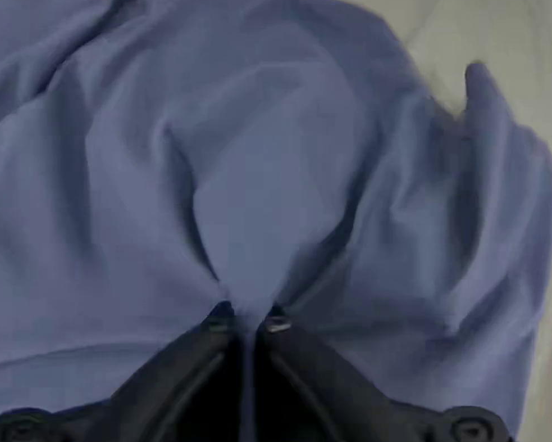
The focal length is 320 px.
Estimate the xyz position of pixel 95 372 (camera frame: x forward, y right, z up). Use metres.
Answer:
(0.118, -0.077, -0.071)

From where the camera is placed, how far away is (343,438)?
0.055 m

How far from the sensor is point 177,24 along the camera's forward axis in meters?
0.147

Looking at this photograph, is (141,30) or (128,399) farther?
(141,30)

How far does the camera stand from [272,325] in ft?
0.305

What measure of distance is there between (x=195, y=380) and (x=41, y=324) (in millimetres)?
98

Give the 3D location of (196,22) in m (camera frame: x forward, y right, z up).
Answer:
(0.149, -0.043, 0.109)

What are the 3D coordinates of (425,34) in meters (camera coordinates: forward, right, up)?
(0.180, 0.107, 0.123)

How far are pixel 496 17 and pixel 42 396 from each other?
1.354 feet

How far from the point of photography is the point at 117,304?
124 mm

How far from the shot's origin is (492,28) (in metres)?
0.196

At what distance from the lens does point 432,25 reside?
184 mm

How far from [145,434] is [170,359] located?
0.026m

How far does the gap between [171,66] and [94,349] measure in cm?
14.1

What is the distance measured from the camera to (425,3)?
19.0 centimetres

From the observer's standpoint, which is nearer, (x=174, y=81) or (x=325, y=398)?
(x=325, y=398)

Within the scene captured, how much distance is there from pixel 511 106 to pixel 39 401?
1.072ft

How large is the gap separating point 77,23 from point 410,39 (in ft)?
0.699

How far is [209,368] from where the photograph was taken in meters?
0.077

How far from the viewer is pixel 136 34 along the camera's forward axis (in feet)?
0.465

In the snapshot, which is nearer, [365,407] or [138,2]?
[365,407]
